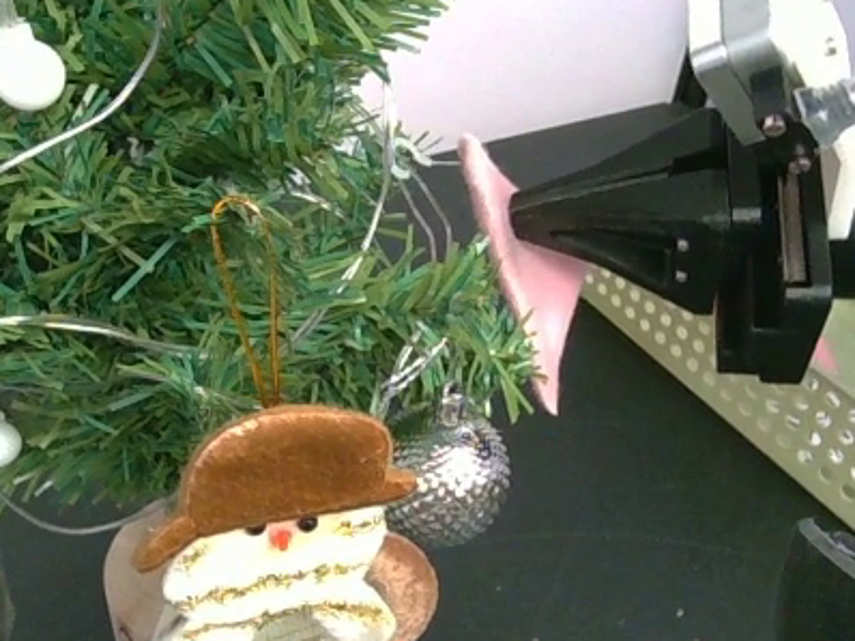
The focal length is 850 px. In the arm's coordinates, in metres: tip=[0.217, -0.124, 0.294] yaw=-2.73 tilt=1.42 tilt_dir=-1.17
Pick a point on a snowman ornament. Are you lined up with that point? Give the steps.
Snowman ornament: at (269, 562)
Spot straight below the gripper: below the picture
Error right in the picture ≈ -0.023 m
Error up in the picture ≈ 0.064 m
Picture right, in the arm's axes = (cos(yaw), sin(yaw)) = (cos(-2.73), sin(-2.73)) = (-0.916, -0.400)
Picture up, in the arm's axes = (-sin(yaw), cos(yaw)) = (0.400, -0.916)
Move = error right · picture right + error up · picture up = -0.023 · (-0.916, -0.400) + 0.064 · (0.400, -0.916) = (0.047, -0.049) m
Goal = tip + move = (0.217, -0.124) + (0.047, -0.049) = (0.264, -0.173) m
Length of the move = √(0.047² + (-0.049)²) = 0.068 m
Lined up (within 0.02 m)? 0.068 ≥ 0.02, so no
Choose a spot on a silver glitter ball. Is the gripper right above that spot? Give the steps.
Silver glitter ball: at (456, 482)
Spot straight below the gripper: below the picture
Error right in the picture ≈ 0.025 m
Error up in the picture ≈ 0.118 m
Picture right, in the arm's axes = (cos(yaw), sin(yaw)) = (cos(-2.73), sin(-2.73)) = (-0.916, -0.400)
Picture up, in the arm's axes = (-sin(yaw), cos(yaw)) = (0.400, -0.916)
Move = error right · picture right + error up · picture up = 0.025 · (-0.916, -0.400) + 0.118 · (0.400, -0.916) = (0.024, -0.118) m
Goal = tip + move = (0.217, -0.124) + (0.024, -0.118) = (0.241, -0.242) m
Length of the move = √(0.024² + (-0.118)²) = 0.120 m
Lined up (within 0.02 m)? 0.120 ≥ 0.02, so no
